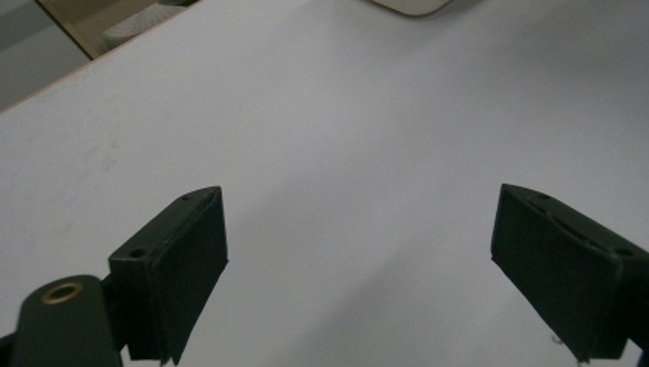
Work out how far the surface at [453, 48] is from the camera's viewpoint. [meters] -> 0.234
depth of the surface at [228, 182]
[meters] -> 0.212
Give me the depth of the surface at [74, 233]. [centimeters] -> 21.9
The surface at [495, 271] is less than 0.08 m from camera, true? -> no
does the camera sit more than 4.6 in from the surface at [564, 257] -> no
